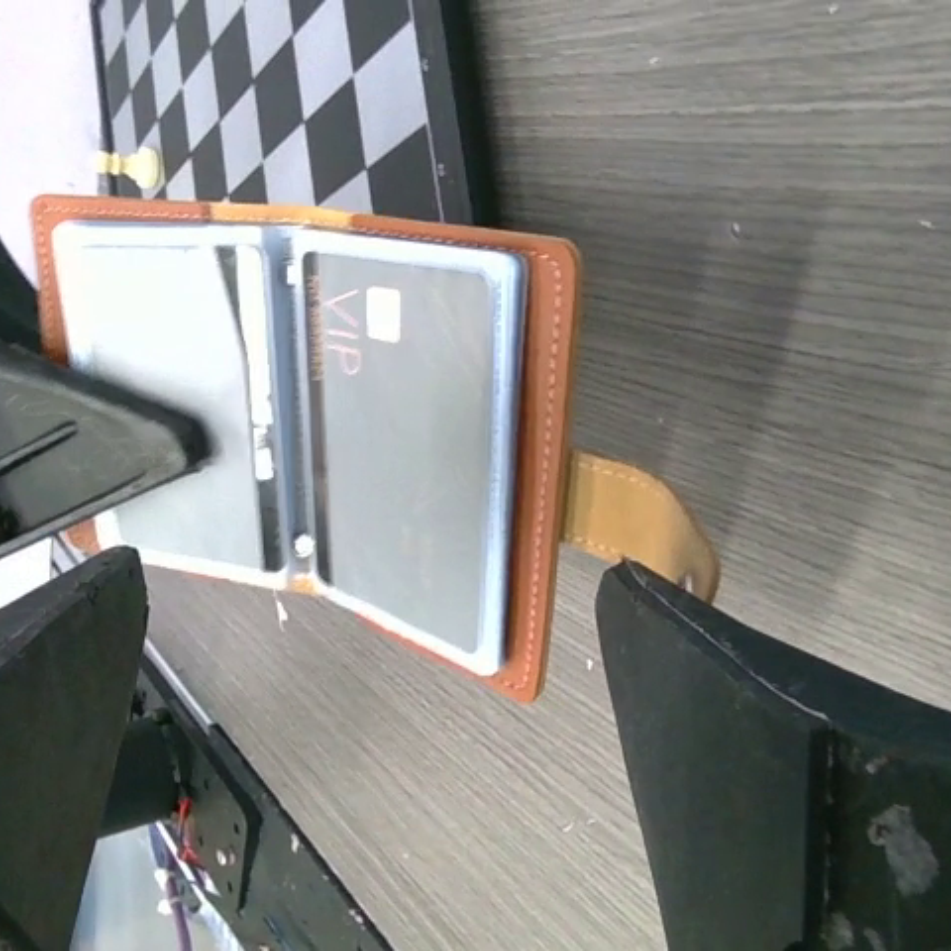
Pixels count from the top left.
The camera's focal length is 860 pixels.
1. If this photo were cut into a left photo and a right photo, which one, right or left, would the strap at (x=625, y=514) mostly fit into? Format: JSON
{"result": "right"}
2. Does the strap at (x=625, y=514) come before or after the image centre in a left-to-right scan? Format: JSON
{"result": "after"}
